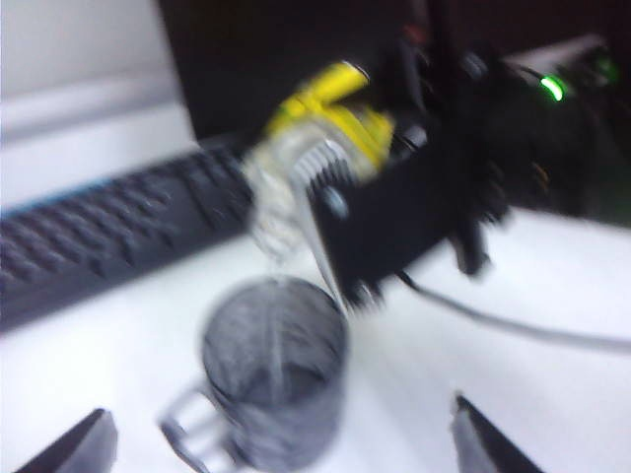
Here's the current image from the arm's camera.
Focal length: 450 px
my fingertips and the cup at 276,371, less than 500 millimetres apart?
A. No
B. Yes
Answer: B
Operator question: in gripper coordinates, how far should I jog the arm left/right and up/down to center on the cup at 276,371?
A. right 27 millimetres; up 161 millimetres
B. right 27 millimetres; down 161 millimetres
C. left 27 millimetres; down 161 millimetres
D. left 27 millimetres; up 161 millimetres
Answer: C
